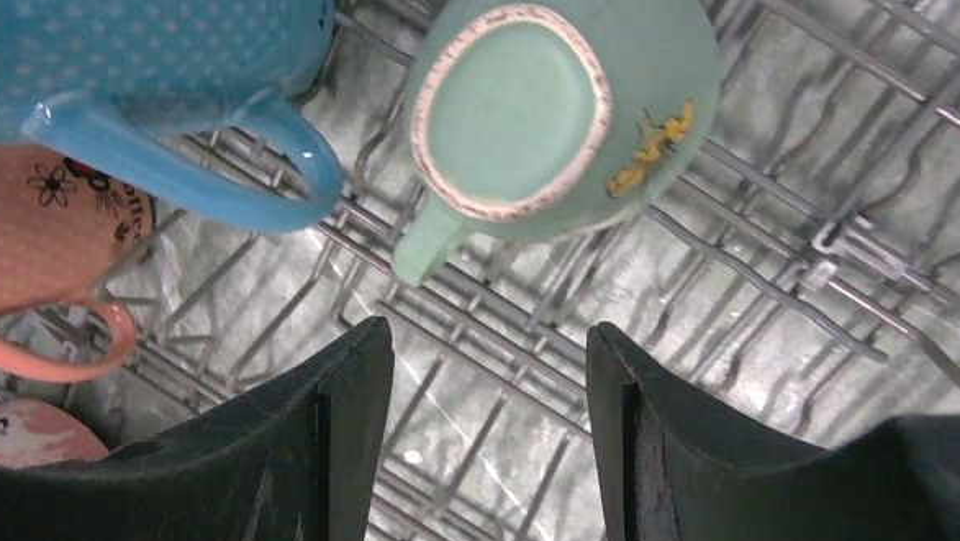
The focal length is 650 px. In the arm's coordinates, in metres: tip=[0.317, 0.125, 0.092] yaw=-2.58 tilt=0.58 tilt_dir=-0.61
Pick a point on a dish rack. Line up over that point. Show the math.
Dish rack: at (823, 274)
Spot straight below the gripper: (564, 225)
Gap right in the image ≈ 0.084 m
Gap up in the image ≈ -0.006 m
Image right, in the arm's axes = (cos(yaw), sin(yaw)) = (cos(-2.58), sin(-2.58)) = (-0.846, -0.533)
Image up, in the arm's axes = (-sin(yaw), cos(yaw)) = (0.533, -0.846)
Move = gap right × image right + gap up × image up = 0.084 × (-0.846, -0.533) + (-0.006) × (0.533, -0.846) = (-0.074, -0.040) m
Goal = tip + move = (0.317, 0.125) + (-0.074, -0.040) = (0.243, 0.085) m
Length of the move = √((-0.074)² + (-0.040)²) = 0.084 m
Lined up before moving (within 0.02 m)? 0.084 ≥ 0.02, so no
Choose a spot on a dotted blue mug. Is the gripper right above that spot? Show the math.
Dotted blue mug: at (158, 4)
Spot straight below the gripper: (564, 225)
Gap right in the image ≈ -0.082 m
Gap up in the image ≈ 0.071 m
Image right, in the arm's axes = (cos(yaw), sin(yaw)) = (cos(-2.58), sin(-2.58)) = (-0.846, -0.533)
Image up, in the arm's axes = (-sin(yaw), cos(yaw)) = (0.533, -0.846)
Move = gap right × image right + gap up × image up = -0.082 × (-0.846, -0.533) + 0.071 × (0.533, -0.846) = (0.107, -0.016) m
Goal = tip + move = (0.317, 0.125) + (0.107, -0.016) = (0.424, 0.109) m
Length of the move = √(0.107² + (-0.016)²) = 0.108 m
Lined up (within 0.02 m)? 0.108 ≥ 0.02, so no
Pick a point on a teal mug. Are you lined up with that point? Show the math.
Teal mug: at (564, 74)
Spot straight below the gripper: (564, 225)
Gap right in the image ≈ 0.011 m
Gap up in the image ≈ 0.057 m
Image right, in the arm's axes = (cos(yaw), sin(yaw)) = (cos(-2.58), sin(-2.58)) = (-0.846, -0.533)
Image up, in the arm's axes = (-sin(yaw), cos(yaw)) = (0.533, -0.846)
Move = gap right × image right + gap up × image up = 0.011 × (-0.846, -0.533) + 0.057 × (0.533, -0.846) = (0.021, -0.054) m
Goal = tip + move = (0.317, 0.125) + (0.021, -0.054) = (0.338, 0.071) m
Length of the move = √(0.021² + (-0.054)²) = 0.058 m
Lined up (within 0.02 m)? 0.058 ≥ 0.02, so no
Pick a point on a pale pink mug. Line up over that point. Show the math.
Pale pink mug: at (59, 220)
Spot straight below the gripper: (564, 225)
Gap right in the image ≈ -0.166 m
Gap up in the image ≈ 0.003 m
Image right, in the arm's axes = (cos(yaw), sin(yaw)) = (cos(-2.58), sin(-2.58)) = (-0.846, -0.533)
Image up, in the arm's axes = (-sin(yaw), cos(yaw)) = (0.533, -0.846)
Move = gap right × image right + gap up × image up = -0.166 × (-0.846, -0.533) + 0.003 × (0.533, -0.846) = (0.142, 0.086) m
Goal = tip + move = (0.317, 0.125) + (0.142, 0.086) = (0.459, 0.211) m
Length of the move = √(0.142² + 0.086²) = 0.166 m
Lined up before moving (within 0.02 m)? 0.166 ≥ 0.02, so no
